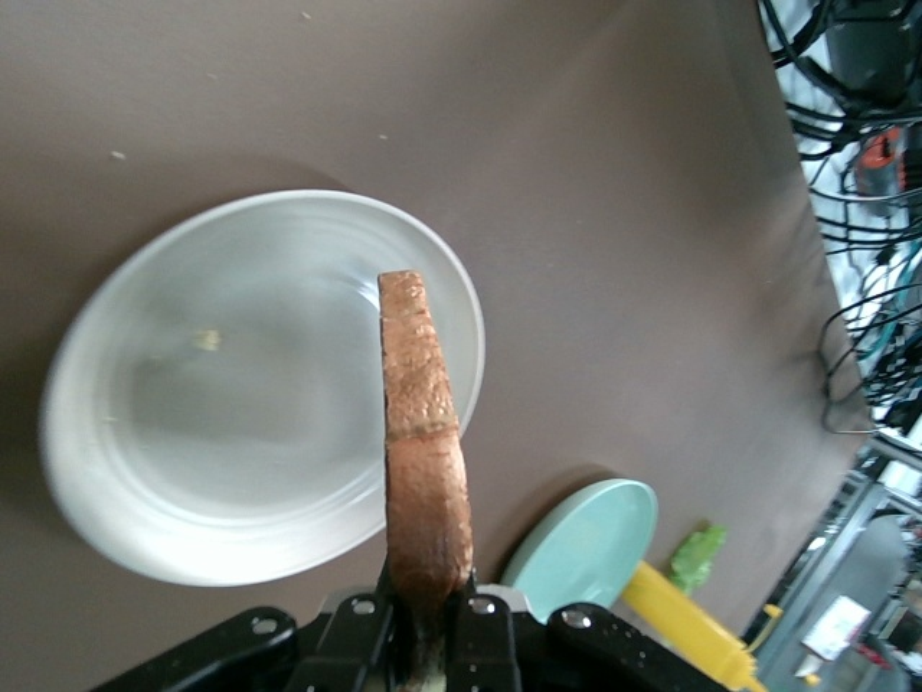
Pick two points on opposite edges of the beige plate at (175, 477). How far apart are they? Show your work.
True size ≈ 19.4 cm
Edge pixels: (111, 560), (406, 213)
Apparent size = √((406 − 111)² + (560 − 213)²) = 455 px
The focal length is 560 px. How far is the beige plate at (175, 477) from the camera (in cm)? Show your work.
Distance = focal length × true size ÷ apparent size = 560 × 19.4 ÷ 455 = 23.9 cm
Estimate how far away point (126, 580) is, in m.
0.265
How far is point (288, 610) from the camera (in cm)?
33.7
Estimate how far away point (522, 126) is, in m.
0.295
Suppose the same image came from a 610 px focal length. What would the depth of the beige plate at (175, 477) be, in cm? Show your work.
Distance = focal length × true size ÷ apparent size = 610 × 19.4 ÷ 455 = 26.0 cm
